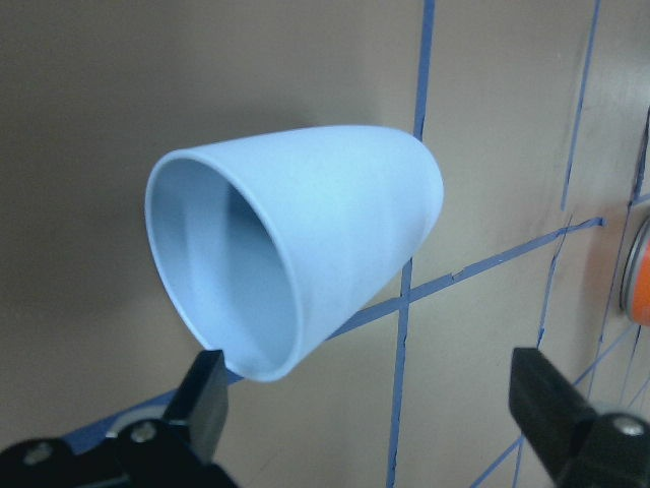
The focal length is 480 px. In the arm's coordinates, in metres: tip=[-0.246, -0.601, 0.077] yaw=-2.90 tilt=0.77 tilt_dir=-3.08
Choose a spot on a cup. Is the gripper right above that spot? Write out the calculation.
Cup: at (278, 231)
Spot straight below the gripper: (279, 309)
Offset right in the picture ≈ -0.028 m
Offset up in the picture ≈ 0.049 m
Picture right, in the arm's axes = (cos(yaw), sin(yaw)) = (cos(-2.90), sin(-2.90)) = (-0.971, -0.239)
Picture up, in the arm's axes = (-sin(yaw), cos(yaw)) = (0.239, -0.971)
Move = offset right * picture right + offset up * picture up = -0.028 * (-0.971, -0.239) + 0.049 * (0.239, -0.971) = (0.039, -0.041) m
New position = tip + move = (-0.246, -0.601) + (0.039, -0.041) = (-0.207, -0.642) m
Distance to move = sqrt(0.039^2 + (-0.041)^2) = 0.057 m
Lined up (within 0.02 m)? 0.057 >= 0.02, so no
